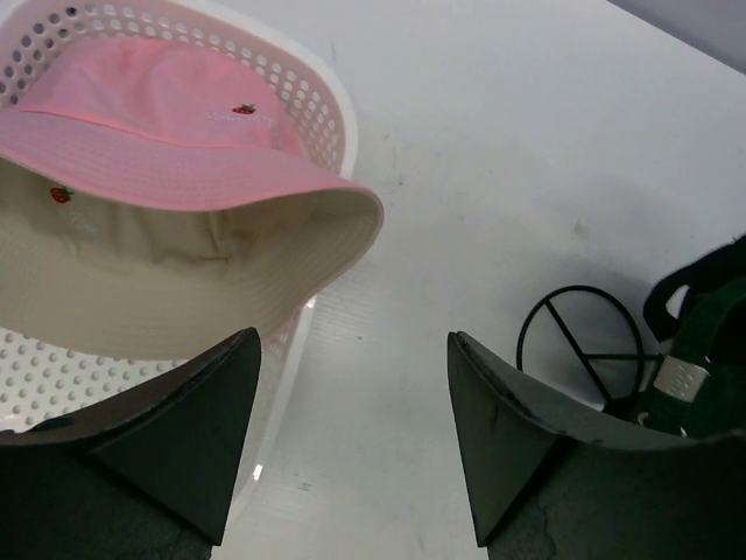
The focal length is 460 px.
Input: Trimming the image upward from its lower edge, which of the pink bucket hat at (169, 221) or the brim at (154, 314) is the first to be trimmed off?
a. the pink bucket hat b. the brim
Output: b
Input: Coming at the brim at (154, 314) from the side opposite the gripper: is that from the right or left in the image?
a. left b. right
Output: a
Input: Suppose a robot must pull the brim at (154, 314), not push it, so it ends up further off-centre in the image. Which side of the brim at (154, 314) should the gripper hold, right or left?
a. right b. left
Output: b
